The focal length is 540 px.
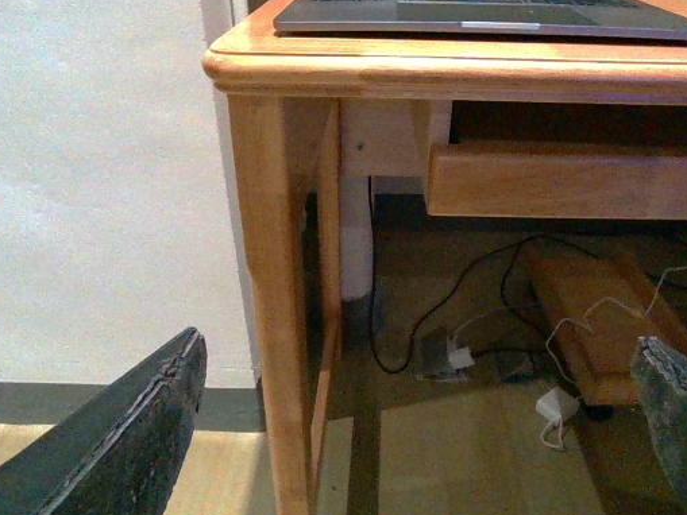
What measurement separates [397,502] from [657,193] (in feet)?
2.271

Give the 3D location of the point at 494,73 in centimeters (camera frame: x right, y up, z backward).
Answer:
(9.0, 10.9, -31.2)

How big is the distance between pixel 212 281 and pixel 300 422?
1.055 ft

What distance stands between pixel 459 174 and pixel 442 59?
74mm

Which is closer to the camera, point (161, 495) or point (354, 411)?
point (161, 495)

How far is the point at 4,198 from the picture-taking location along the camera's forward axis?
73.3 cm

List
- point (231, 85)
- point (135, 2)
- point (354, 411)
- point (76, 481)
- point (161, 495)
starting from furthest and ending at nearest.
point (354, 411), point (135, 2), point (231, 85), point (161, 495), point (76, 481)

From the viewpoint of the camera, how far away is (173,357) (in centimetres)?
8.9

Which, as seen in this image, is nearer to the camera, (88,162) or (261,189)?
(261,189)

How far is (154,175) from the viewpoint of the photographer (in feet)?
2.296

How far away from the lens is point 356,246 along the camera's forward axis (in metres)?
1.045

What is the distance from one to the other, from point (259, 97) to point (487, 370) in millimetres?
903

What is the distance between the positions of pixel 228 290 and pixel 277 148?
46.7cm

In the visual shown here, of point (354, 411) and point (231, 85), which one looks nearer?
point (231, 85)

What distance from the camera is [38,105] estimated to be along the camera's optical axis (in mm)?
657

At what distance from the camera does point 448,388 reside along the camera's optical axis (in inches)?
41.84

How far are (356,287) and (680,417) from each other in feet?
3.337

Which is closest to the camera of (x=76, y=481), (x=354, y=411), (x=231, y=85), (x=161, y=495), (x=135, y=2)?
(x=76, y=481)

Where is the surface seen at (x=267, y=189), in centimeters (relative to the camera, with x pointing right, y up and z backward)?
(-5.3, 4.9, -38.5)

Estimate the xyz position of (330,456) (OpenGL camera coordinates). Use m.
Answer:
(-0.022, -0.343, -0.941)

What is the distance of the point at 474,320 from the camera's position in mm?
1234

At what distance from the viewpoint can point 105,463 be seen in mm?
71

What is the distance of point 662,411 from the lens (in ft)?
0.297
